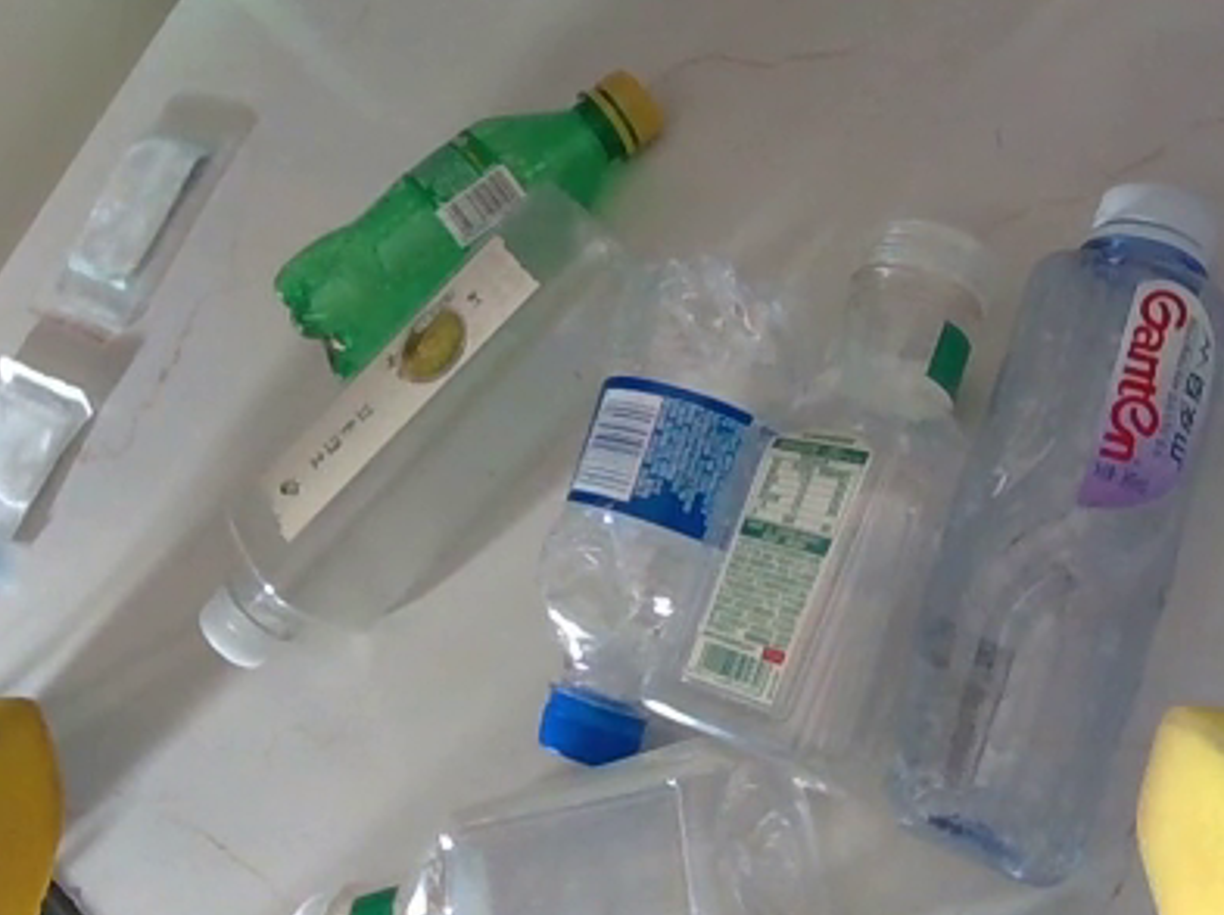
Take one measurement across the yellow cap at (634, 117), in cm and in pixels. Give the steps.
Actual size ≈ 3.0 cm
Edge pixels: (608, 75), (650, 141)
Size in pixels = √((650 - 608)² + (141 - 75)²) = 78 px
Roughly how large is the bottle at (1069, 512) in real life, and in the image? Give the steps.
Actual size ≈ 17.9 cm
Edge pixels: (966, 845), (1170, 188)
Size in pixels = √((1170 - 966)² + (845 - 188)²) = 688 px
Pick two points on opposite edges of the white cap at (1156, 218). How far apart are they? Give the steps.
Actual size ≈ 3.0 cm
Edge pixels: (1101, 203), (1215, 234)
Size in pixels = √((1215 - 1101)² + (234 - 203)²) = 118 px
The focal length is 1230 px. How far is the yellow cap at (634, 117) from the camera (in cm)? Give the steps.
Distance = focal length · actual size / size in pixels = 1230 · 3.0 / 78 = 47.3 cm
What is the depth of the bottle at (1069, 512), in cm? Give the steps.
Distance = focal length · actual size / size in pixels = 1230 · 17.9 / 688 = 32.0 cm
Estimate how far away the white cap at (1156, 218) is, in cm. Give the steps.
Distance = focal length · actual size / size in pixels = 1230 · 3.0 / 118 = 31.3 cm
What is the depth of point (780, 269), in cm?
43.5
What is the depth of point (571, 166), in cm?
47.1
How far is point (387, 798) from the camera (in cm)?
41.8
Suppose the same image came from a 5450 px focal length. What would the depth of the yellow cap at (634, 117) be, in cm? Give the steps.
Distance = focal length · actual size / size in pixels = 5450 · 3.0 / 78 = 209.6 cm
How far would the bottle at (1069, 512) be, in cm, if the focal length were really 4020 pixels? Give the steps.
Distance = focal length · actual size / size in pixels = 4020 · 17.9 / 688 = 104.6 cm
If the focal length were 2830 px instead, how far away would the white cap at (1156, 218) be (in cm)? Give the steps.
Distance = focal length · actual size / size in pixels = 2830 · 3.0 / 118 = 71.9 cm
